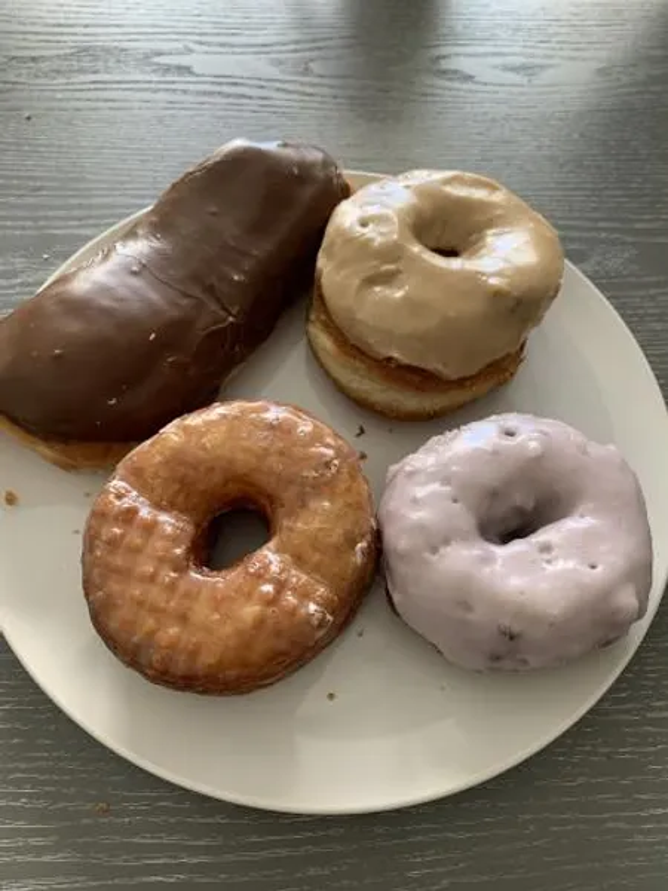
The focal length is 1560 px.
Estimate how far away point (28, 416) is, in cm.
51.0
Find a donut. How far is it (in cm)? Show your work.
Position in the image: (251, 591)
Edge pixels: (115, 654), (346, 443)
Apparent size = sqrt((346 - 115)**2 + (654 - 443)**2) = 313 px
Actual size ~ 9.7 cm
Depth = focal length * actual size / apparent size = 1560 * 9.7 / 313 = 48.3 cm
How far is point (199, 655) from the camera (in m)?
0.470
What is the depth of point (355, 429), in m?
0.539
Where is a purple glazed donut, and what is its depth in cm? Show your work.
Position in the image: (515, 542)
Edge pixels: (379, 519), (649, 569)
Apparent size = sqrt((649 - 379)**2 + (569 - 519)**2) = 275 px
Actual size ~ 8.5 cm
Depth = focal length * actual size / apparent size = 1560 * 8.5 / 275 = 48.2 cm
